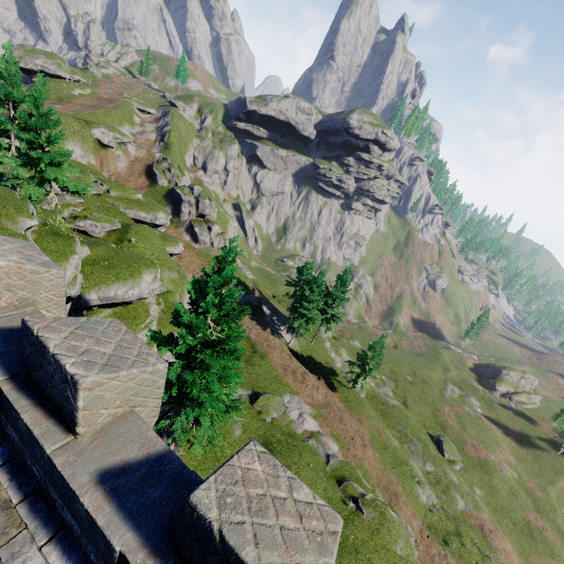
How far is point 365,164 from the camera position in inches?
3140

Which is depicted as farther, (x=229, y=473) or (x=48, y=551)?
(x=48, y=551)

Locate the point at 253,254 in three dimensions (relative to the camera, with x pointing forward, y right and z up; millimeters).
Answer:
(73000, -7414, 7186)

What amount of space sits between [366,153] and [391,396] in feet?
205

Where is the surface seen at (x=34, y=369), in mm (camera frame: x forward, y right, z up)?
(3623, -3176, -1127)

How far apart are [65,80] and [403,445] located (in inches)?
3534

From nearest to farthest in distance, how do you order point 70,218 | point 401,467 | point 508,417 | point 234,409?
point 234,409
point 70,218
point 401,467
point 508,417

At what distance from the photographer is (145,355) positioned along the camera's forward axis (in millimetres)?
4094

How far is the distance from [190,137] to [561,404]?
11062 cm

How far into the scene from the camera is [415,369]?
200ft

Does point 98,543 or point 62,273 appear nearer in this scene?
point 98,543

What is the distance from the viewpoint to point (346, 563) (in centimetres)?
1767

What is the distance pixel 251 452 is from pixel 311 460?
79.1 feet

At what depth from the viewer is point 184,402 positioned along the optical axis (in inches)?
572

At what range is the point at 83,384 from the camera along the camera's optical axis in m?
3.04

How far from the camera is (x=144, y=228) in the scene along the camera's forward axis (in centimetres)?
3030

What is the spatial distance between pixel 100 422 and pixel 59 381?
2.50 ft

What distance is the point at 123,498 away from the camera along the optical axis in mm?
3055

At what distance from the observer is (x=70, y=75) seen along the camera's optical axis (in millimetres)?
61969

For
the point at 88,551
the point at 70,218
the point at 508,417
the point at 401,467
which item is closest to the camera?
the point at 88,551

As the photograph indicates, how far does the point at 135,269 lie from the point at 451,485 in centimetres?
4362

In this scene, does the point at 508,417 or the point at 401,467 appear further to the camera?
the point at 508,417

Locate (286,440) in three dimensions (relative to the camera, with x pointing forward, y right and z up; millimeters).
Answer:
(24156, 415, -13550)
